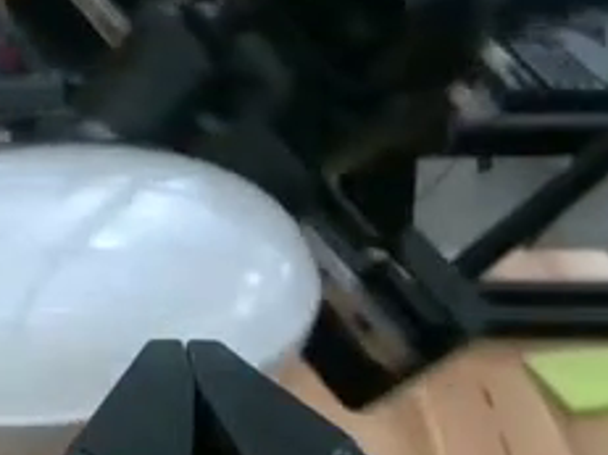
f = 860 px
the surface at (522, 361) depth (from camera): 71.8 cm
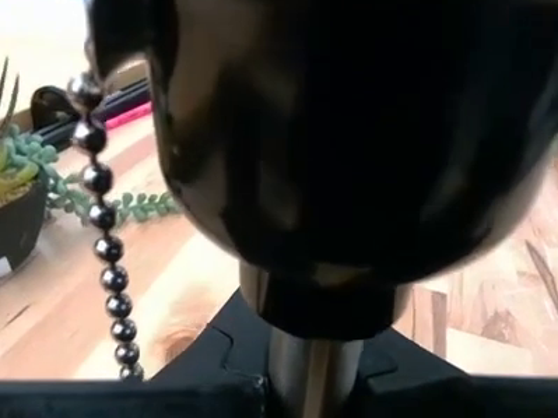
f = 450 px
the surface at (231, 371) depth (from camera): 6.0 cm
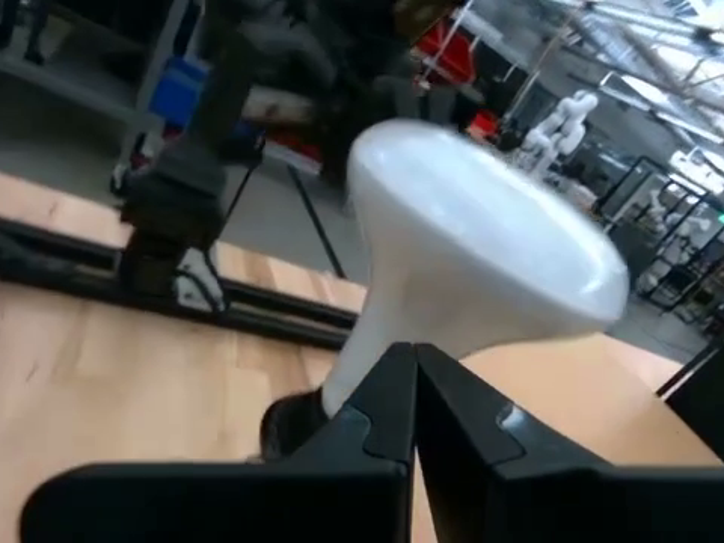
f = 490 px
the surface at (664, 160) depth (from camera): 499.1 cm
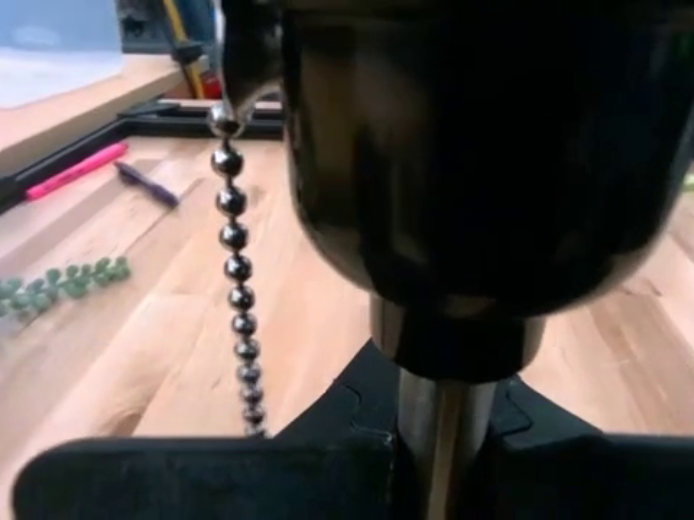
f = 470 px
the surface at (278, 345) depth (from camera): 28.8 cm
